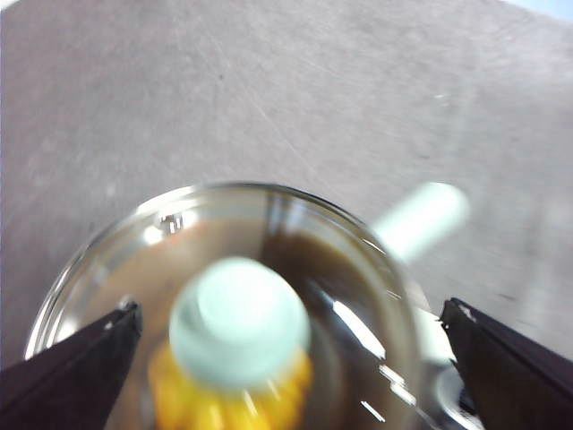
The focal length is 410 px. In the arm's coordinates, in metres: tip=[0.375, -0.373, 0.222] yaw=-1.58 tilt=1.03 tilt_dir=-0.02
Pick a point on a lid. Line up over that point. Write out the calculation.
Lid: pixel (340, 305)
Where the gripper would land: (295, 346)
Offset right in the image ≈ 0.022 m
Offset up in the image ≈ 0.033 m
Image right, in the arm's axes = (cos(yaw), sin(yaw)) = (cos(-1.58), sin(-1.58)) = (-0.009, -1.000)
Image up, in the arm's axes = (-sin(yaw), cos(yaw)) = (1.000, -0.009)
Move = offset right × image right + offset up × image up = 0.022 × (-0.009, -1.000) + 0.033 × (1.000, -0.009) = (0.033, -0.022) m
New position = tip + move = (0.375, -0.373) + (0.033, -0.022) = (0.408, -0.395) m
Distance to move = √(0.033² + (-0.022)²) = 0.040 m
Lined up before moving (within 0.02 m)? 0.040 ≥ 0.02, so no
